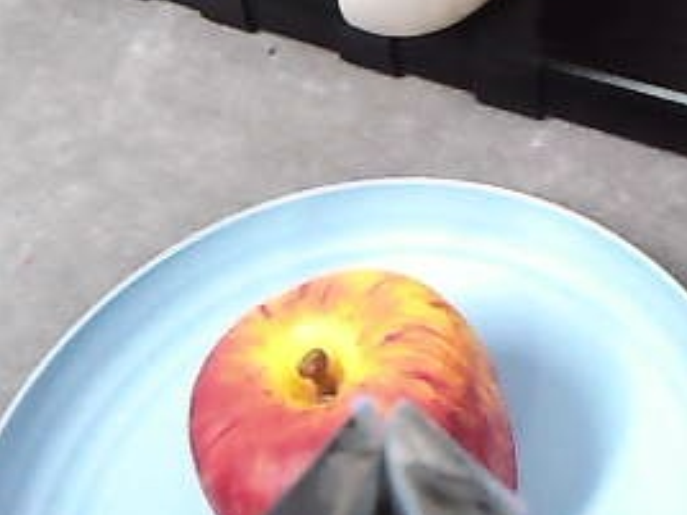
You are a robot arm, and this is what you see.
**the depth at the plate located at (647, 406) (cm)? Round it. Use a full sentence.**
Seen from the camera, the plate located at (647, 406) lies at a depth of 29 centimeters.

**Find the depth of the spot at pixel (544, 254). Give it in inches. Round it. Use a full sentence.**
The distance from the camera to the spot at pixel (544, 254) is 12 inches.

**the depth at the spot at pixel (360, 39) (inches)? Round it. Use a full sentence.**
The spot at pixel (360, 39) lies at roughly 15 inches from the camera.

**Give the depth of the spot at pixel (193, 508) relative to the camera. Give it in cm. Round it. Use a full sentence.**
The spot at pixel (193, 508) sits 31 centimeters from the camera.

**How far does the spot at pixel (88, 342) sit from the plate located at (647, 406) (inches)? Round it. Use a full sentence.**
A string stretched from the plate located at (647, 406) to the spot at pixel (88, 342) would measure 6 inches.

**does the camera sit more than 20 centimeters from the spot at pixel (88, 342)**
Yes

